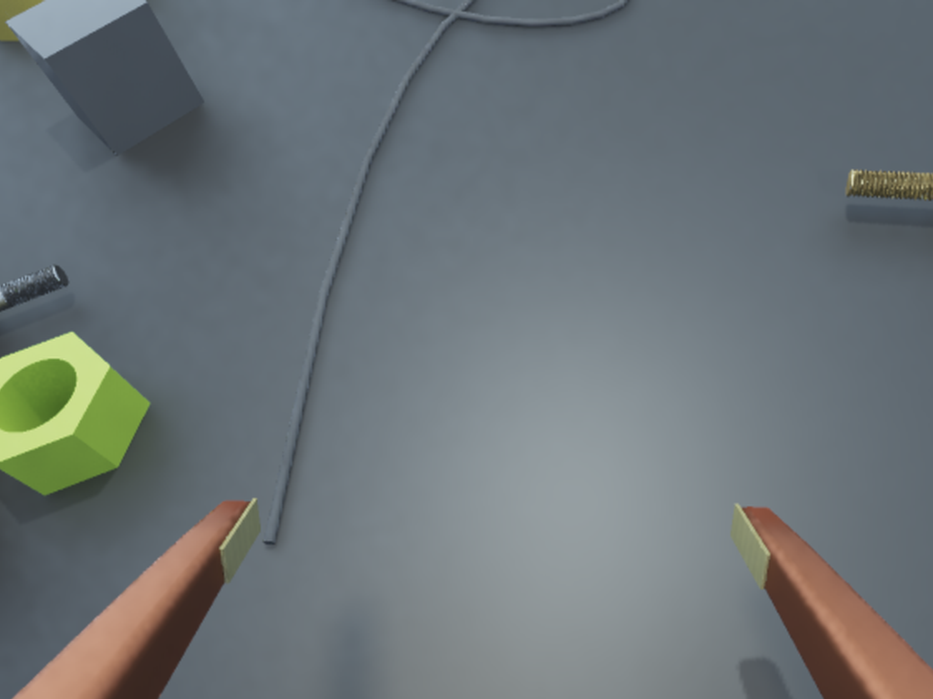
Q: What translation, sideways and vertical only, points the jaws at the cube near 110,65 (cm)?
A: 15.0 to the left / 9.1 up
Q: How far apart are the fingertips and the bolt near 14,296 (cm)?
A: 20.3
Q: is the nut on the gripper's right side
A: nope
Q: How far should you strafe to line up with the surface at 256,224 (cm)?
A: 8.8 to the left
Q: How far must the jaws travel forward to reach the level of the nut (cm)?
A: 8.4
Q: My fingers vs the surface at 729,397: how far apart, left to right (cm)?
A: 6.2 to the right
